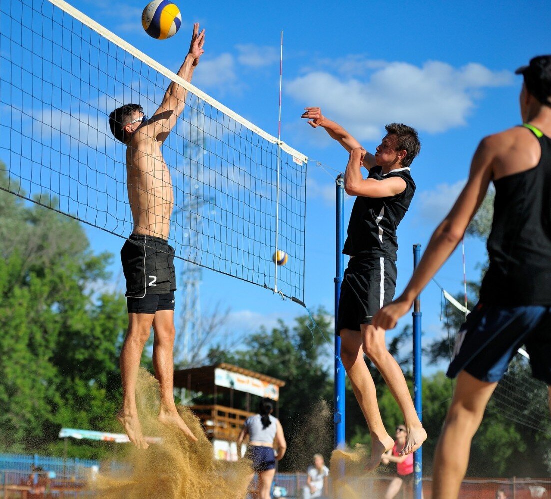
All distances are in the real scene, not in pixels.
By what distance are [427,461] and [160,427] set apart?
24340mm

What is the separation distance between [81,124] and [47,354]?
2869 centimetres

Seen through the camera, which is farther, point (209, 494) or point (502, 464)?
point (502, 464)

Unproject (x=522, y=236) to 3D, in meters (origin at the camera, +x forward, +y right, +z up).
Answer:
(2.89, 1.02, 0.05)

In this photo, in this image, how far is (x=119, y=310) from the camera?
34000 millimetres

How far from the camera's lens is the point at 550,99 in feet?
10.00

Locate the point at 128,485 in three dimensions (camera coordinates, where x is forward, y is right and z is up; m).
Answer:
(4.96, -1.04, -1.66)

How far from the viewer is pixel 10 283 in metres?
32.9

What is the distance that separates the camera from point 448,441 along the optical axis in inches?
113

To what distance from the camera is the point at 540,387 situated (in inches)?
867

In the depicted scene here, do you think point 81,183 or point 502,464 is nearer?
point 81,183

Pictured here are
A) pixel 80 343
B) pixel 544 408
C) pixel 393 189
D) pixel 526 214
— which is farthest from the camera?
pixel 80 343

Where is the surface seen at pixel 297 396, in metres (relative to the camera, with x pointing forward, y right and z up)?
(41.91, 1.34, -8.75)

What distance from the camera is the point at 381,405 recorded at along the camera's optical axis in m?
41.4

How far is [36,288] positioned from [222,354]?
12099mm

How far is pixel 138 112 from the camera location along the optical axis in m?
5.62

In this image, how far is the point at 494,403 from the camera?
23297 millimetres

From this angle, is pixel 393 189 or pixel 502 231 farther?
pixel 393 189

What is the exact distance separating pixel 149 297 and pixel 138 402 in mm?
1040

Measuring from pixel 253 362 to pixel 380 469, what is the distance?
39.1m

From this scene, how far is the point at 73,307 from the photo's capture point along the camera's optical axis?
33719mm

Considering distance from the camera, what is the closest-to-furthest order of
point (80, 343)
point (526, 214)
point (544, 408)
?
point (526, 214) < point (544, 408) < point (80, 343)

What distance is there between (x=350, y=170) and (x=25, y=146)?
2.41 metres
